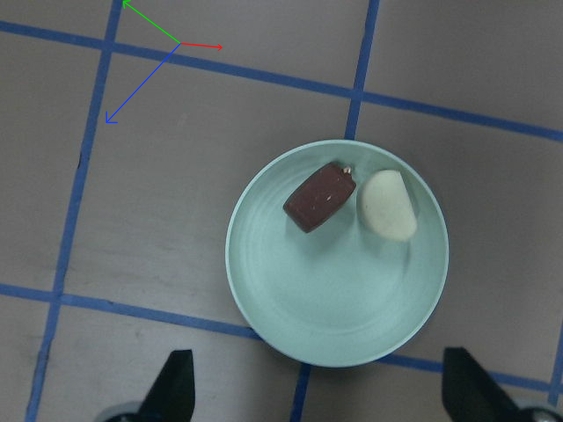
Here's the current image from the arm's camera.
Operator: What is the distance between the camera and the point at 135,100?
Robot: around 39 cm
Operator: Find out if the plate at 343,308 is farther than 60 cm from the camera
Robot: no
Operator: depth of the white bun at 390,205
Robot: around 35 cm
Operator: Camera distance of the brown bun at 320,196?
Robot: around 34 cm
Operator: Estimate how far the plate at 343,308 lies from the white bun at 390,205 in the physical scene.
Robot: around 11 cm
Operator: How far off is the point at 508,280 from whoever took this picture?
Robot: around 39 cm
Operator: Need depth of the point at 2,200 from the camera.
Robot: around 38 cm
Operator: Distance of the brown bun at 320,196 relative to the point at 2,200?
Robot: around 30 cm
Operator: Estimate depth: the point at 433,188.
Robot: around 39 cm
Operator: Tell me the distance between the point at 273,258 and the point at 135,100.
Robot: around 20 cm
